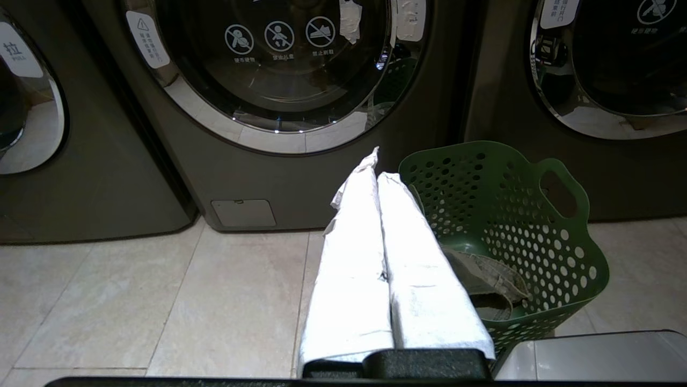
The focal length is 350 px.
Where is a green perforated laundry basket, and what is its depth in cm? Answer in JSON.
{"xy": [492, 215], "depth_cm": 84.4}
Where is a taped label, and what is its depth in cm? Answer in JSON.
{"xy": [141, 24], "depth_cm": 60.6}
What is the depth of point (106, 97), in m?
0.739
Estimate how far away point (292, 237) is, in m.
1.010
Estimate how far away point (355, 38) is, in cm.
64.8
